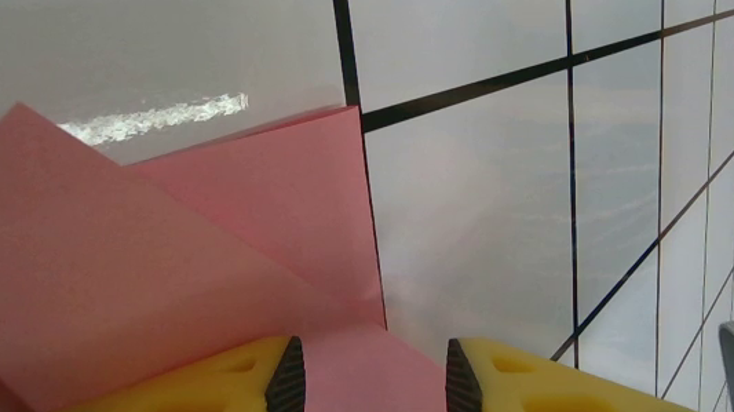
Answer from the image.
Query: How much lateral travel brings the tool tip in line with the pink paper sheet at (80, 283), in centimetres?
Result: left by 3.9 cm
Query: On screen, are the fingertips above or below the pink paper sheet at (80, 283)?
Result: below
